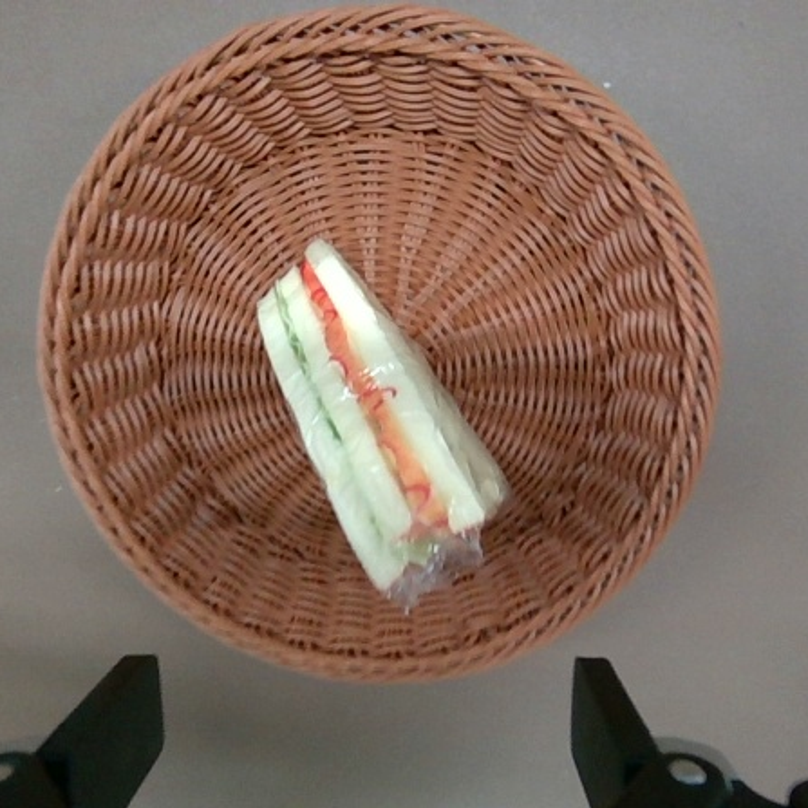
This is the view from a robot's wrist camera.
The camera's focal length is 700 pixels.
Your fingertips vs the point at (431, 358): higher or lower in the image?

In the image, the fingertips appear lower than the point at (431, 358).

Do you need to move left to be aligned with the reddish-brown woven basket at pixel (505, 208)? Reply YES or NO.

NO

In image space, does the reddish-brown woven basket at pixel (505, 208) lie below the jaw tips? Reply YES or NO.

NO.

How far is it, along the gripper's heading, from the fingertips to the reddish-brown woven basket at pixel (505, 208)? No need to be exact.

Estimated 18 centimetres.

